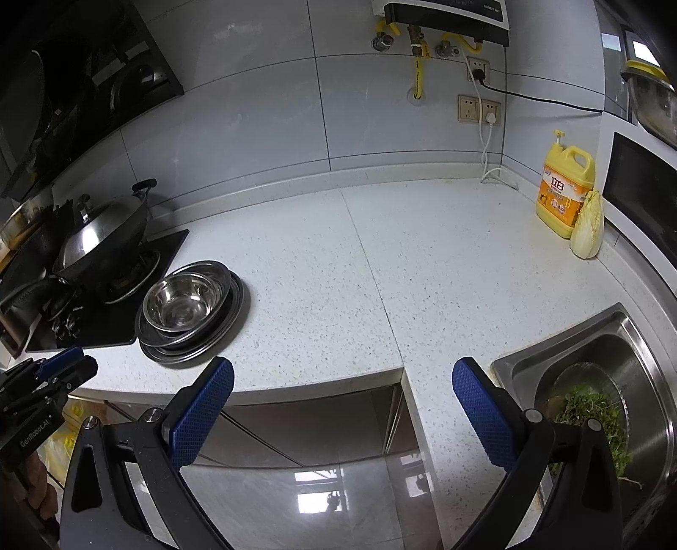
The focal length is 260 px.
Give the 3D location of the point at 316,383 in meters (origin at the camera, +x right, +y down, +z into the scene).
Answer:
(-0.027, 0.116, 0.291)

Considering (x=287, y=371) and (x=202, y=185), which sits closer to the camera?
(x=287, y=371)

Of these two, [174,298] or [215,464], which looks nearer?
[174,298]

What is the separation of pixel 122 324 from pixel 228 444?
15.28 inches

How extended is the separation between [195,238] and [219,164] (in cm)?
21.9

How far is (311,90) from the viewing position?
0.525 metres

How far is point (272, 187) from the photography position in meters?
0.680

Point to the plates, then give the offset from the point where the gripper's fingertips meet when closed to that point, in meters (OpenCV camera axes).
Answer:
[191, 351], offset (-0.206, 0.055, 0.179)

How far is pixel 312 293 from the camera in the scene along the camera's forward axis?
0.404 m

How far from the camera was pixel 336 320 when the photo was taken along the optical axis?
0.358 m

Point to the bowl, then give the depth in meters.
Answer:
[182,301], 0.381 meters

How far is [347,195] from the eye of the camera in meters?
0.665

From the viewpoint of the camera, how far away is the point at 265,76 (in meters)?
0.477

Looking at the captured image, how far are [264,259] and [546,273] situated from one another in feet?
1.803

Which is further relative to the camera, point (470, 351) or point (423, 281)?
point (423, 281)

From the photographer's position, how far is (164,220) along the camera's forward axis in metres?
0.666

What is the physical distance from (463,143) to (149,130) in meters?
0.942

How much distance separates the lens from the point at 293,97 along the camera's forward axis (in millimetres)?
532

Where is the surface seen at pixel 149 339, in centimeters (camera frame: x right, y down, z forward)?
(-27.8, 8.0, 29.9)

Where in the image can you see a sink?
(626,339)
